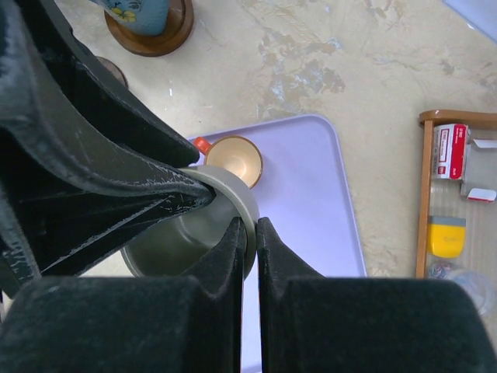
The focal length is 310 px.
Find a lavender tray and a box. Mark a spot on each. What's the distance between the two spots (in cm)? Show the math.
Lavender tray: pixel (300, 192), depth ≈ 39.7 cm
Box: pixel (451, 137), depth ≈ 37.4 cm
Offset across the image ≈ 19.6 cm
Depth offset = 39.7 − 37.4 = 2.3 cm
Straight-line distance = √(offset across the image² + depth offset²) = √(19.6² + 2.3²) = 19.7 cm
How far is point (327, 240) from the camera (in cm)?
39.8
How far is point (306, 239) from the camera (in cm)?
39.7
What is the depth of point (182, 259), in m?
0.167
